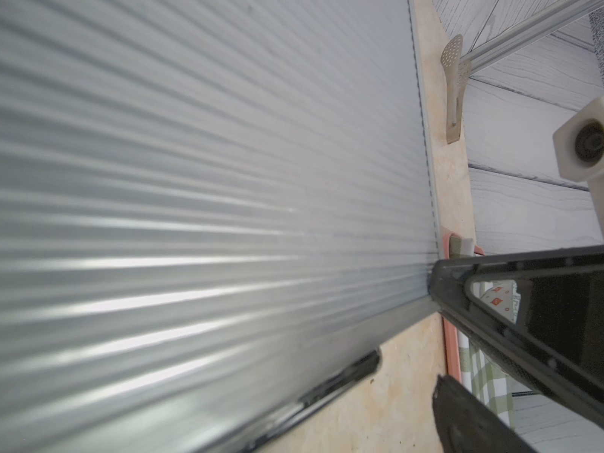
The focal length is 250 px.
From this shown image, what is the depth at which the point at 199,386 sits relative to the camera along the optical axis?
1.77 inches

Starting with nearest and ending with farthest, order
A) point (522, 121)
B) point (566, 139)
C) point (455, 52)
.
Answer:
point (566, 139)
point (455, 52)
point (522, 121)

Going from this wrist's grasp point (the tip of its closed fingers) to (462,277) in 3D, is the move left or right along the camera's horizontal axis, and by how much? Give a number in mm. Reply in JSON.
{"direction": "right", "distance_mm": 57}

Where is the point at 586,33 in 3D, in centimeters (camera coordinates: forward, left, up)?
(44.2, -51.5, 32.9)

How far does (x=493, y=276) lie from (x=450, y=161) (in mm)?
379

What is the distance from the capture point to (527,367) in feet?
0.273

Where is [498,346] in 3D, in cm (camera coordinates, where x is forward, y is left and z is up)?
(8.9, -7.4, -4.2)

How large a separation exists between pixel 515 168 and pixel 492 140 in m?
0.074

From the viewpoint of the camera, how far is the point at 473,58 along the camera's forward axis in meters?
0.548

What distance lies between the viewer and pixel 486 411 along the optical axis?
65mm

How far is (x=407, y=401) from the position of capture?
0.199 metres

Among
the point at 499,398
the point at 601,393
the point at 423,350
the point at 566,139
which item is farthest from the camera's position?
the point at 499,398

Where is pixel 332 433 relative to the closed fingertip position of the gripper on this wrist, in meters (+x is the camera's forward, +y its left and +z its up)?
(0.042, -0.011, -0.053)

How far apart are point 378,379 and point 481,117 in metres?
0.592

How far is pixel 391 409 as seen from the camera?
0.181 metres

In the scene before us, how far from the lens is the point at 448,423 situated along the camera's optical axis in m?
0.075

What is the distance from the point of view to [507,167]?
1.625 ft

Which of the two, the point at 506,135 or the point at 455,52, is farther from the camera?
the point at 506,135

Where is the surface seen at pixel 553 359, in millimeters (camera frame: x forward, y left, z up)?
(80, -86, -42)

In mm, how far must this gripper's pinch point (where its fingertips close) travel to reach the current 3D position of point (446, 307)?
57

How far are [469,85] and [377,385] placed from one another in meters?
0.649

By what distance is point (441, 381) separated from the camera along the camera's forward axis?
0.266ft

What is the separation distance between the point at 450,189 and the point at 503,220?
0.200 metres

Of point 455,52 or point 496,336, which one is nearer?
point 496,336

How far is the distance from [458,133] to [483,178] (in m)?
0.177

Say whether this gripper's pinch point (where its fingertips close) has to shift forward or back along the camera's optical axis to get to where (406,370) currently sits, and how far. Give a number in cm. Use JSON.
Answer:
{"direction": "forward", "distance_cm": 11.2}

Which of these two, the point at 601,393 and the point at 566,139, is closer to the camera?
the point at 601,393
